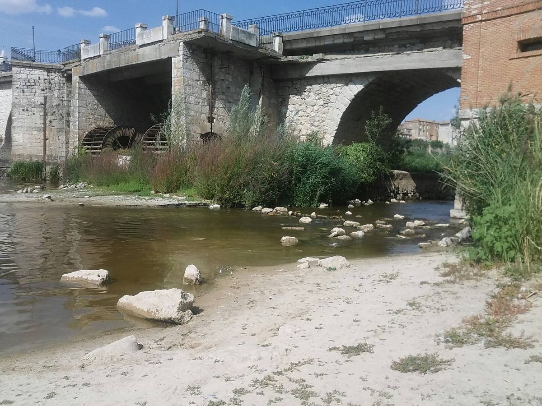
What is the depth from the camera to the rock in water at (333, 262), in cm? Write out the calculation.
Edge pixels: (319, 266), (347, 260)
True size parallel to the image plane ≈ 35.1 cm
Size in the image = √((347 - 319)² + (266 - 260)²) = 29 px
Focal length ≈ 440 px
Distance from the camera = focal length × true size / size in the image = 440 × 35.1 / 29 = 532.6 cm
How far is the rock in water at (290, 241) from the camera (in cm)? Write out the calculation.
Edge pixels: (280, 241), (298, 241)
True size parallel to the image plane ≈ 32.2 cm
Size in the image = 298 - 280 = 18 px
Distance from the camera = focal length × true size / size in the image = 440 × 32.2 / 18 = 787.1 cm
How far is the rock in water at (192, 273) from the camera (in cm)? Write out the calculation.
Edge pixels: (192, 264), (192, 285)
True size parallel to the image plane ≈ 23.2 cm
Size in the image = 285 - 264 = 21 px
Distance from the camera = focal length × true size / size in the image = 440 × 23.2 / 21 = 486.1 cm
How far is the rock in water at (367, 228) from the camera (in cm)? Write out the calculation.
Edge pixels: (358, 228), (373, 225)
True size parallel to the image plane ≈ 32.9 cm
Size in the image = √((373 - 358)² + (228 - 225)²) = 15 px
Distance from the camera = focal length × true size / size in the image = 440 × 32.9 / 15 = 965.1 cm
